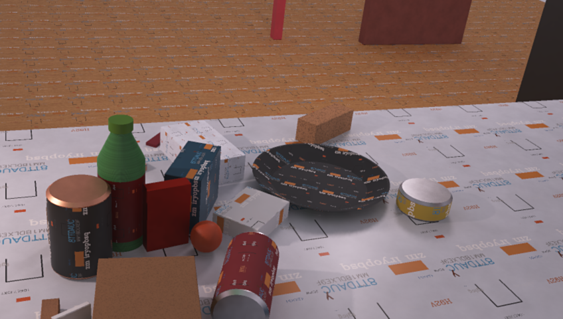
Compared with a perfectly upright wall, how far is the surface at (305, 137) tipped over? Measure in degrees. about 0 degrees
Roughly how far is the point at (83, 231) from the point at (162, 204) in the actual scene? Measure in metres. about 0.110 meters
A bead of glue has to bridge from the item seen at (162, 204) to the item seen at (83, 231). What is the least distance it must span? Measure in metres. about 0.045 meters
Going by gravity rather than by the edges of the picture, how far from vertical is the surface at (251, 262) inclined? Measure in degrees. about 83 degrees
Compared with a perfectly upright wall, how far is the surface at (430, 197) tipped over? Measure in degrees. about 90 degrees
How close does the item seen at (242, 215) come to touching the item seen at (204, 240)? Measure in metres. about 0.025 meters
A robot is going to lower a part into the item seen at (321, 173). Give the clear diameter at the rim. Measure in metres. about 0.219 meters
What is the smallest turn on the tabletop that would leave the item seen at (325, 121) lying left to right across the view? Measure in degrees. about 51 degrees
